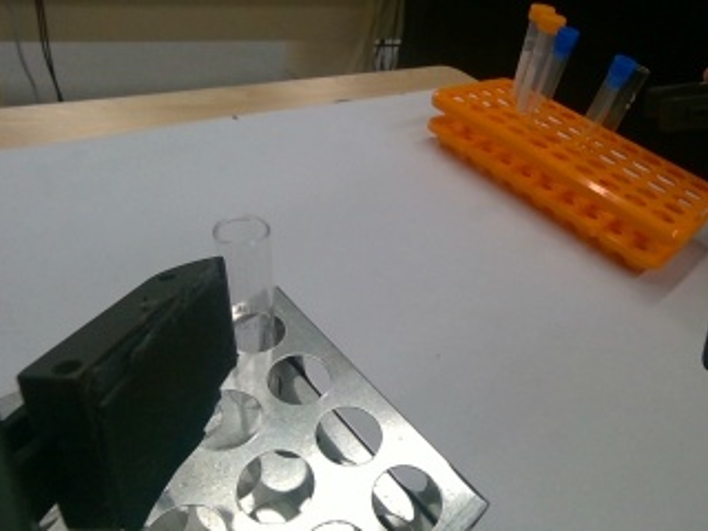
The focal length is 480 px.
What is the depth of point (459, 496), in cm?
12.8
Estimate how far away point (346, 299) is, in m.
0.278
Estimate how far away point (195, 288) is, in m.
0.077
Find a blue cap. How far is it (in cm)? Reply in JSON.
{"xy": [625, 65], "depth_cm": 33.6}
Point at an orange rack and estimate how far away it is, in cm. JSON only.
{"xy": [616, 193], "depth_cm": 35.2}
